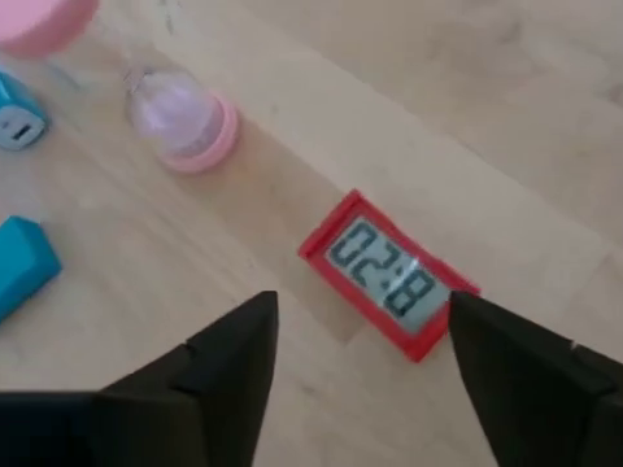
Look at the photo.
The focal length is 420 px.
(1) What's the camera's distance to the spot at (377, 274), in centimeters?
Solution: Around 15.7 cm.
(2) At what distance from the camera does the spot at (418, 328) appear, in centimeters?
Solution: Around 14.7 cm.
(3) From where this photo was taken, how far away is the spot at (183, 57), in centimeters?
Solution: Around 23.1 cm.
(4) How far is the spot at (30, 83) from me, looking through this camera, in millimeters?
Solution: Around 262 mm.
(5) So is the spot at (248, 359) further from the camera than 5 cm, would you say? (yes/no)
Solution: Yes.
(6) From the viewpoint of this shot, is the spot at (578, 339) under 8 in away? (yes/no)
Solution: Yes.
